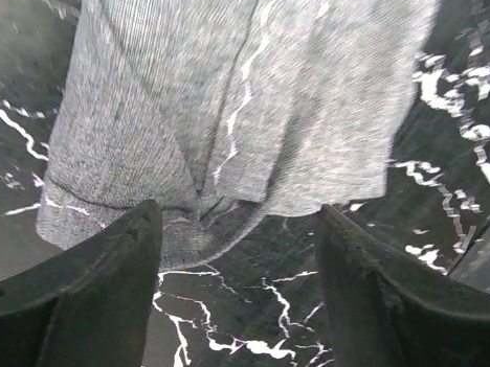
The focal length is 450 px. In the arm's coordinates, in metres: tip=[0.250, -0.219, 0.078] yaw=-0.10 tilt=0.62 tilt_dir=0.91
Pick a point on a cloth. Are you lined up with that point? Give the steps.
Cloth: at (259, 1)
Going straight down, the gripper lands at: (204, 168)
Error right in the picture ≈ 0.023 m
Error up in the picture ≈ 0.064 m
Picture right, in the arm's axes = (cos(yaw), sin(yaw)) = (cos(-0.10), sin(-0.10)) = (0.995, -0.100)
Picture up, in the arm's axes = (-sin(yaw), cos(yaw)) = (0.100, 0.995)
Move = error right × picture right + error up × picture up = 0.023 × (0.995, -0.100) + 0.064 × (0.100, 0.995) = (0.029, 0.061) m
Target = tip + move = (0.250, -0.219) + (0.029, 0.061) = (0.279, -0.158) m
Length of the move = √(0.029² + 0.061²) = 0.068 m
Lined up (within 0.02 m)? 0.068 ≥ 0.02, so no
